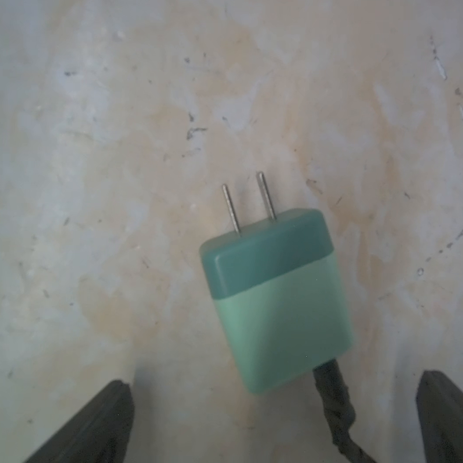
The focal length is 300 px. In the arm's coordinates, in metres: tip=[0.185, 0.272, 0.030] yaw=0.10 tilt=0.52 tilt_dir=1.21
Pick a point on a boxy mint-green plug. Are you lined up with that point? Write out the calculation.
Boxy mint-green plug: at (274, 297)
Where the gripper would land: (259, 358)
Offset right in the image ≈ -0.003 m
Offset up in the image ≈ 0.029 m
Image right, in the arm's axes = (cos(yaw), sin(yaw)) = (cos(0.10), sin(0.10)) = (0.995, 0.100)
Image up, in the arm's axes = (-sin(yaw), cos(yaw)) = (-0.100, 0.995)
Move = offset right × image right + offset up × image up = -0.003 × (0.995, 0.100) + 0.029 × (-0.100, 0.995) = (-0.006, 0.029) m
New position = tip + move = (0.185, 0.272) + (-0.006, 0.029) = (0.179, 0.301) m
Length of the move = √((-0.006)² + 0.029²) = 0.030 m
Lined up (within 0.02 m)? 0.030 ≥ 0.02, so no
